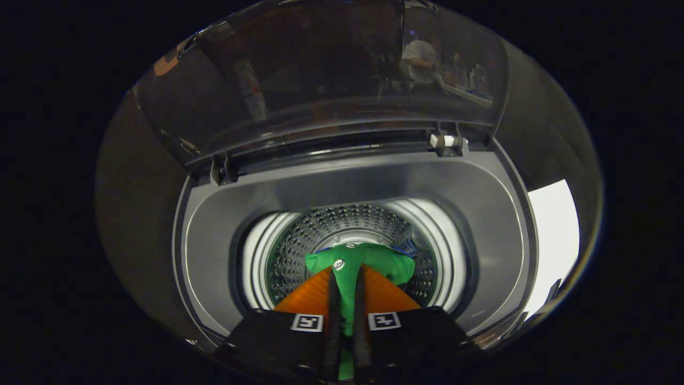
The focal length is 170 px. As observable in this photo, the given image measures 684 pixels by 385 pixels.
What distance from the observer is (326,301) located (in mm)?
85

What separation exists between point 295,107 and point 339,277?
189mm

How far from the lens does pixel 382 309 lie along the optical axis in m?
0.074

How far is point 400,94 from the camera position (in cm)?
14.6

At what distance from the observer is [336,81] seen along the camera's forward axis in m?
0.133

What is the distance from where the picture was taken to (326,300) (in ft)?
0.281

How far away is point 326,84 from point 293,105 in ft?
0.144

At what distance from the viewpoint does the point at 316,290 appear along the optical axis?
97 mm

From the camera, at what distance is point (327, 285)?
10.4cm

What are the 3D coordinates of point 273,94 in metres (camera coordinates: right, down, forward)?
(-0.076, -0.121, 0.137)

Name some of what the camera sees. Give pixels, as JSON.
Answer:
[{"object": "green garment", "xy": [395, 267]}]

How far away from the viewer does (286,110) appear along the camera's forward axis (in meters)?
0.156

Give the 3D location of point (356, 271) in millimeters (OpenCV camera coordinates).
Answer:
(8, 68, 122)
